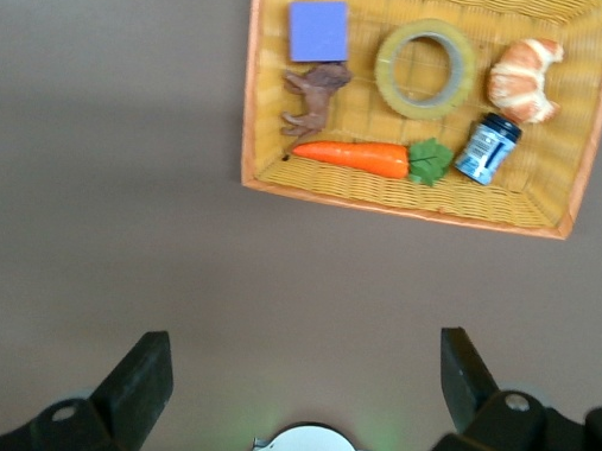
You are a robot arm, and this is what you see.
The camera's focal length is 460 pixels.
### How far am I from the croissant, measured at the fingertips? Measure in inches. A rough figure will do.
17 inches

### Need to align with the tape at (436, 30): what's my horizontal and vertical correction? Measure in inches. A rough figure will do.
right 5 inches; up 7 inches

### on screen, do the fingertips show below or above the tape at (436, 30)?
below

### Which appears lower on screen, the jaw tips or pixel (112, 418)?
pixel (112, 418)

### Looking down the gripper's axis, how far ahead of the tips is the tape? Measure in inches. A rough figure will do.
14 inches

